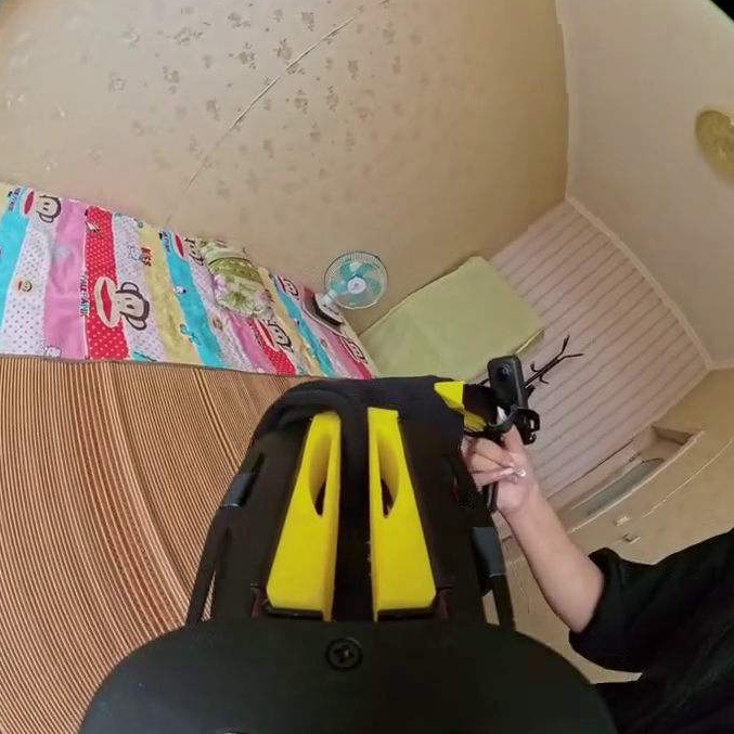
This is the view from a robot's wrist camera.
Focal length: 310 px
sensor-to-pixel (459, 299) distance:
2.66 m
depth reading for pixel (187, 545):
0.46 m
depth order pixel (426, 317) vs pixel (175, 605) - farther:
Pixel (426, 317)
real distance pixel (532, 233) to pixel (426, 317):
1.58 m
depth at pixel (550, 391):
2.61 m
pixel (532, 233) depth from viewpoint:
2.88 m
pixel (433, 357) distance to camera:
2.65 m
